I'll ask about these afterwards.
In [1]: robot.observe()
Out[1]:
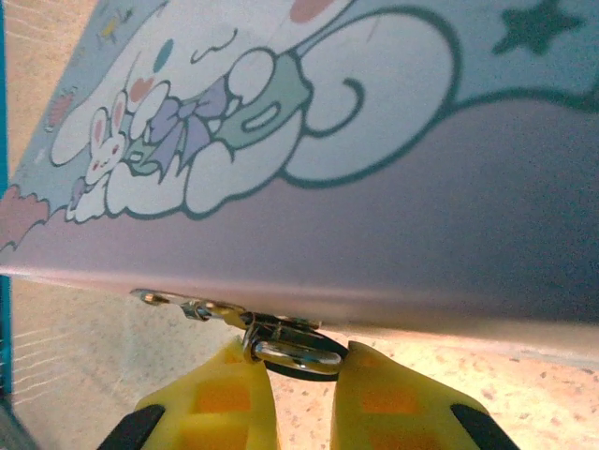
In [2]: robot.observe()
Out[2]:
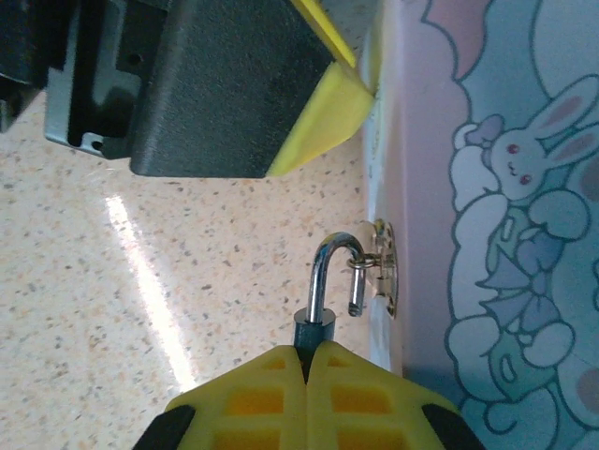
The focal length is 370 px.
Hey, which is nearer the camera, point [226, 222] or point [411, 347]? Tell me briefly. Closer: point [411, 347]
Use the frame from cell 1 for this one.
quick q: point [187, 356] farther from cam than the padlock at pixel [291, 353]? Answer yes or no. Yes.
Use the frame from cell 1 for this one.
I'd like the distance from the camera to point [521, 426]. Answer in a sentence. That's 129 millimeters.
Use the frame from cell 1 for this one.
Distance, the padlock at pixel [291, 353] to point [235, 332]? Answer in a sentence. They're about 148 millimeters apart.
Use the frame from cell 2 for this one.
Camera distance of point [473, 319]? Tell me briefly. Somewhere near 77 millimeters.
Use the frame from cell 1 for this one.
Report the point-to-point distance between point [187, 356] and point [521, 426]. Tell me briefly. Around 194 millimeters.
